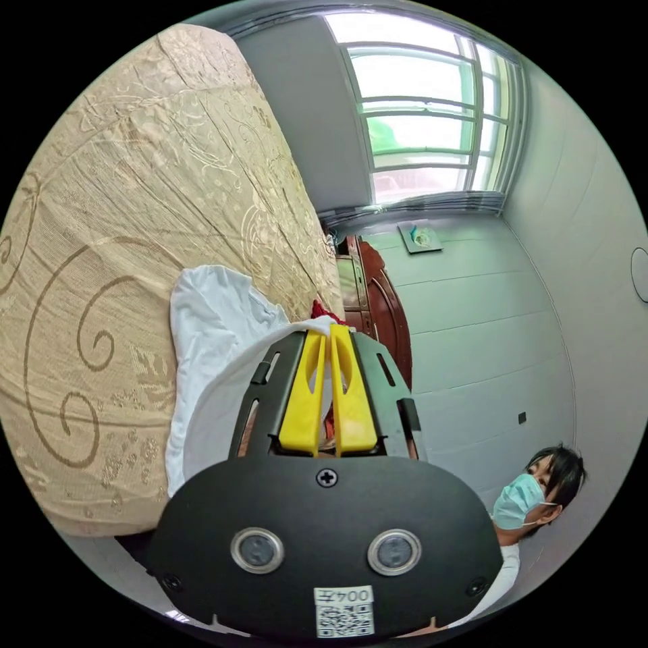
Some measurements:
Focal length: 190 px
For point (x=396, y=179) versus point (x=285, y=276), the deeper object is point (x=396, y=179).
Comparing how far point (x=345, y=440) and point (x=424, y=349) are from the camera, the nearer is point (x=345, y=440).
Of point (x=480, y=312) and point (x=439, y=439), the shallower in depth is point (x=439, y=439).
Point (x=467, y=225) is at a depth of 6 ft.
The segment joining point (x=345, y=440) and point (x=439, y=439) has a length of 6 ft.
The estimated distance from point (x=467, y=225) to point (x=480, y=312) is 4 ft.
